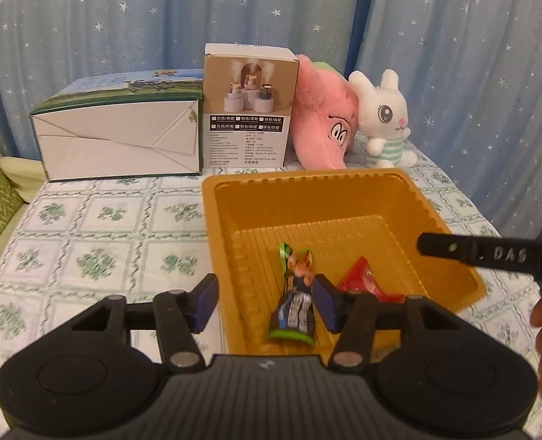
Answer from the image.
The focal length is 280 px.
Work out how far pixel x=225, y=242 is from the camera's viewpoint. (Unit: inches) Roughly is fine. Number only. 10
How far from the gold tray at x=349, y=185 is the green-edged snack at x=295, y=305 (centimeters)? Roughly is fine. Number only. 17
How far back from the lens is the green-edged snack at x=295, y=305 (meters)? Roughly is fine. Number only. 0.25
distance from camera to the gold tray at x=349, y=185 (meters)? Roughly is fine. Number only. 0.34
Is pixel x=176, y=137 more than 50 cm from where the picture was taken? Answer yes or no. no
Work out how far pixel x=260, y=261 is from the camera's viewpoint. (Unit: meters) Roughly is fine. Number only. 0.31
